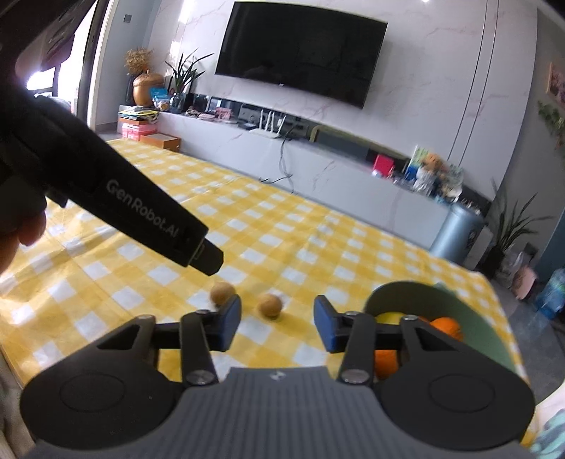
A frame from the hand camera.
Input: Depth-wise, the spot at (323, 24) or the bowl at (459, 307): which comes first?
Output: the bowl at (459, 307)
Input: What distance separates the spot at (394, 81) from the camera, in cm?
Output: roughly 145.4cm
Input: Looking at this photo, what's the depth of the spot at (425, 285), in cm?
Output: roughly 25.1cm
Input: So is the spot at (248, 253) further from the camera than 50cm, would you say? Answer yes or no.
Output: no
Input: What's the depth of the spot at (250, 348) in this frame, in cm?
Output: roughly 23.3cm
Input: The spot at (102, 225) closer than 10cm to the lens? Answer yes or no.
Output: no
